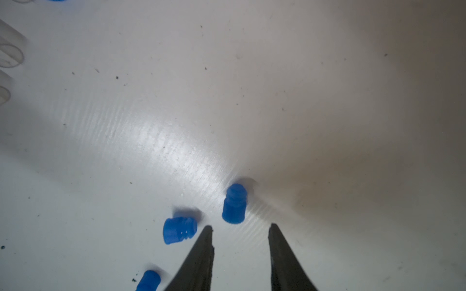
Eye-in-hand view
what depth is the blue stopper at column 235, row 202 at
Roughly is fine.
Somewhere near 11 centimeters.

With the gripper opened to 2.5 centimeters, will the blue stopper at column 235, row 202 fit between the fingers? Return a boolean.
true

